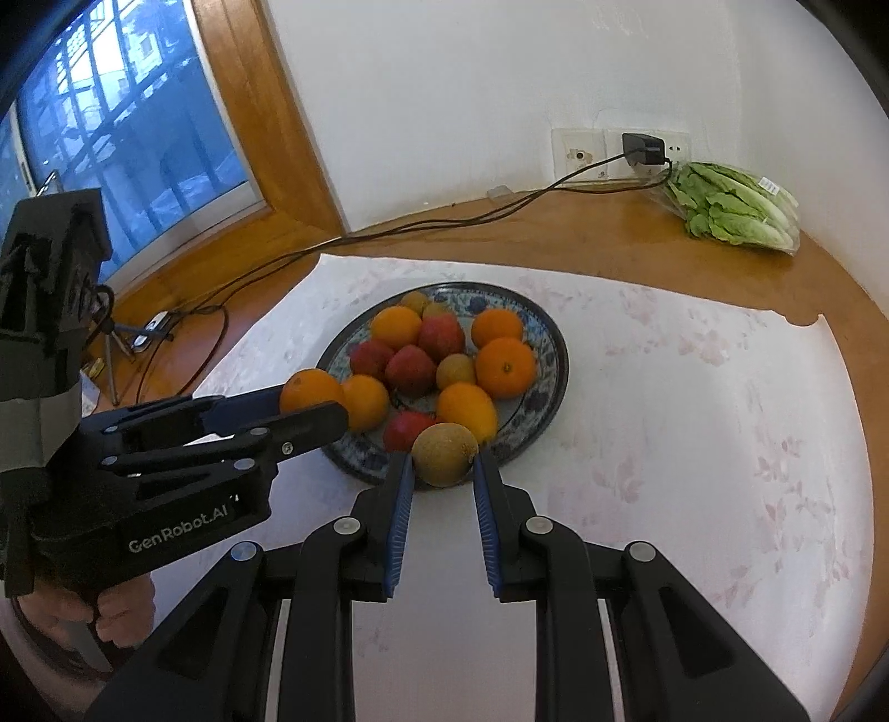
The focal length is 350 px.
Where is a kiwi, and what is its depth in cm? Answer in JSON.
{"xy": [443, 452], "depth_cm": 11.9}
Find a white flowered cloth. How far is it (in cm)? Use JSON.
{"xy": [705, 432], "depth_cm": 16.2}
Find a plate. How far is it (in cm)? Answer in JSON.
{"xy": [359, 455], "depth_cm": 19.8}
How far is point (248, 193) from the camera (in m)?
0.48
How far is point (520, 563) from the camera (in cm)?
7.0
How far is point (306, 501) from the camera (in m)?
0.19
